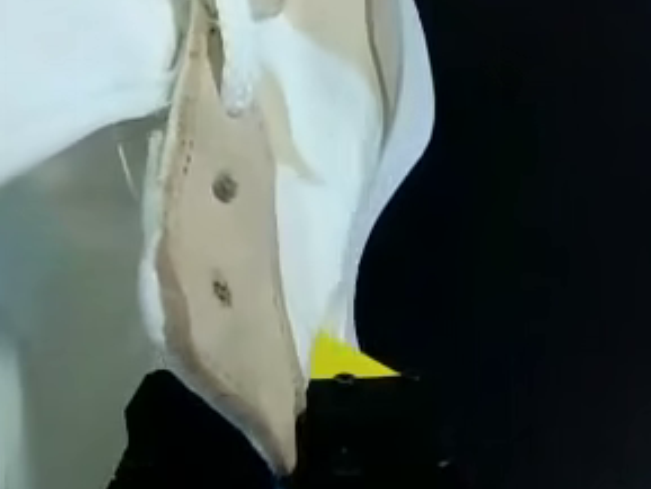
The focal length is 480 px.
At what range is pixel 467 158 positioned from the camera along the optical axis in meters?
0.177

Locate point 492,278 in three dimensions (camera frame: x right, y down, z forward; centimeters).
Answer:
(6.5, 1.5, 17.9)

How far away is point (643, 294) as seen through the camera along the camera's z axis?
17.0cm

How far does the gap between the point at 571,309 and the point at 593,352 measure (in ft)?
0.077

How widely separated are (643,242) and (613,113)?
55 mm

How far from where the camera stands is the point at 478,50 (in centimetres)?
17.2

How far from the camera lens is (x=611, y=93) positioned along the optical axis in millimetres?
166

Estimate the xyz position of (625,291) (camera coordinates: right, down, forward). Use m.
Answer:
(0.125, 0.026, 0.171)

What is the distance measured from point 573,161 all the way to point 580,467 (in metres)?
0.137

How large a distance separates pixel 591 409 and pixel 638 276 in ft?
0.196

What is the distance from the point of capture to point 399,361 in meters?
0.186

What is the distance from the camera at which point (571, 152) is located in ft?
0.560

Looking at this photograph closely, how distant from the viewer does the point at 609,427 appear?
0.575 feet

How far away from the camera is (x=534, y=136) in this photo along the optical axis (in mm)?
173
